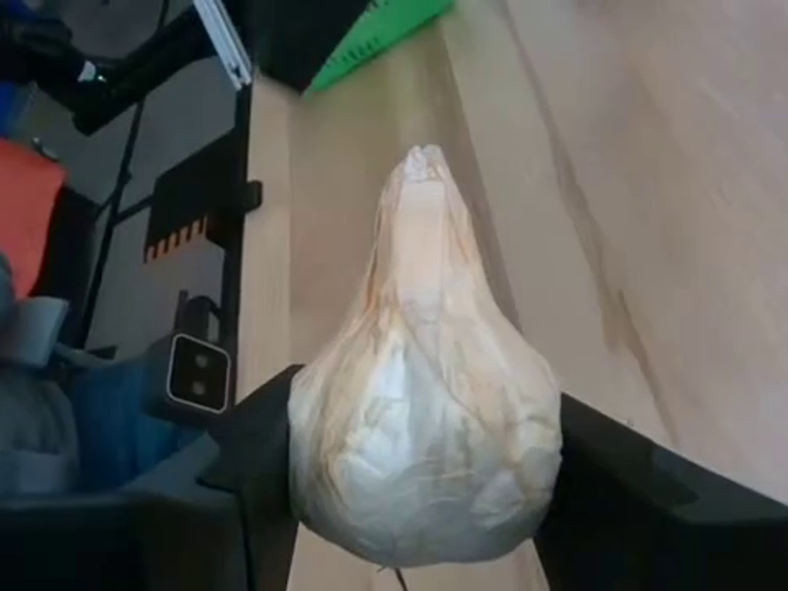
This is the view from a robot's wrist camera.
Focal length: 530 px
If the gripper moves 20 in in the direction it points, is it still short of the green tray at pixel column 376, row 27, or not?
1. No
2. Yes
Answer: 1
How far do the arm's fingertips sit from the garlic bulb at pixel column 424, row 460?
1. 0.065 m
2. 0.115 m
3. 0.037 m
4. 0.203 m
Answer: 3
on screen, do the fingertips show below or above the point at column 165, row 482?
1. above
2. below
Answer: 1
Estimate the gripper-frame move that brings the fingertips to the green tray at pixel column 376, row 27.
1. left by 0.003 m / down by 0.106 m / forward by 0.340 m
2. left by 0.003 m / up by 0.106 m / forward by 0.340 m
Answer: 2
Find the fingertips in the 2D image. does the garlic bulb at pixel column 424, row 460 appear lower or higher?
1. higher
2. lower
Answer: 2
